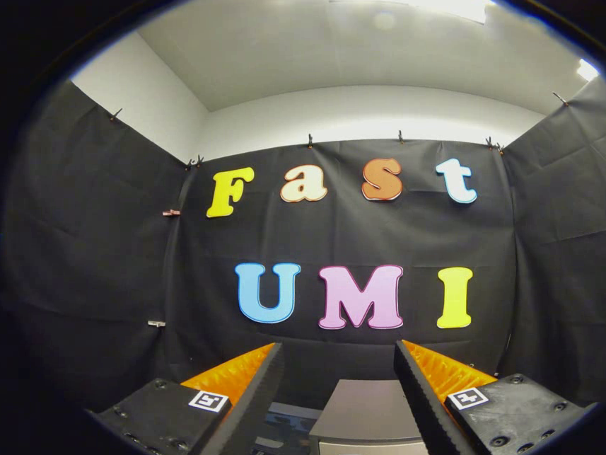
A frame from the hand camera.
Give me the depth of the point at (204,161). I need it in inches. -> Approximately 57.6 inches.
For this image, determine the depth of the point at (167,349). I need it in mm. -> Approximately 900 millimetres.
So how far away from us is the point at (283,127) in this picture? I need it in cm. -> Approximately 208.9 centimetres.
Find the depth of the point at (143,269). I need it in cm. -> Approximately 97.5 centimetres.
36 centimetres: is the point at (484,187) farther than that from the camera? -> Yes.
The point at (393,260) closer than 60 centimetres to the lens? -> No.
